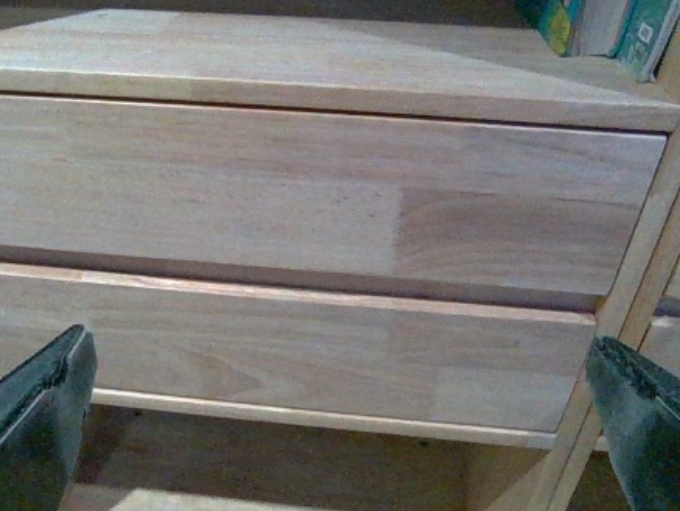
How far back from the lens is point [308, 103]?
1: 243 mm
2: 88 mm
3: 404 mm
4: 147 mm
3
Along the viewing direction, how far away is point [640, 479]?
1: 192 mm
2: 22 mm
3: 46 mm
4: 94 mm
4
Distance between point [308, 103] and point [112, 388] please
1: 90 mm
2: 336 mm
3: 46 mm
4: 173 mm
2
what depth is point [574, 226] at
1: 1654 mm
2: 450 mm
3: 863 mm
2
For this image, is point [570, 148] less than 600 mm away from the camera?
1: Yes
2: No
1
Of point [112, 388] and point [165, 45], is the latter farther from the camera?
1: Yes
2: No
2
What's the distance from my viewpoint to point [663, 190]?
1: 929 mm
2: 1998 mm
3: 4300 mm
4: 432 mm
4
